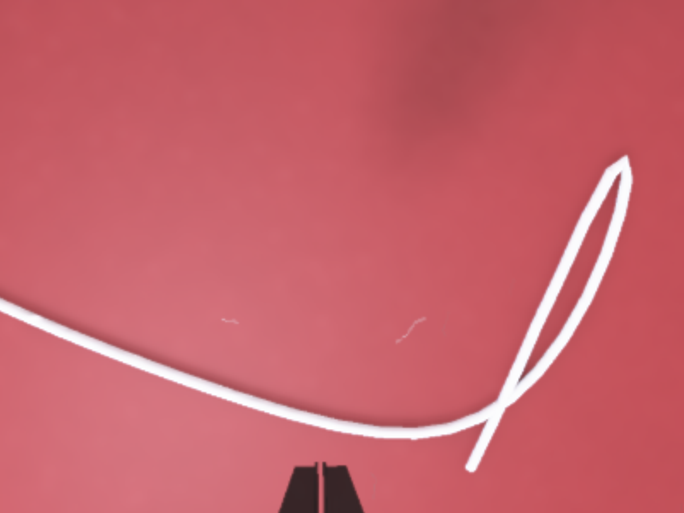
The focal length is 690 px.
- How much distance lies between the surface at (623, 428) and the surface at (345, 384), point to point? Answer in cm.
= 10.8
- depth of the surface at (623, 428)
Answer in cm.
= 23.9
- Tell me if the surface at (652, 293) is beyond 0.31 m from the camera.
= no
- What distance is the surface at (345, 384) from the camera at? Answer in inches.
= 8.9
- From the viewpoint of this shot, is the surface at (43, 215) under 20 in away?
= yes
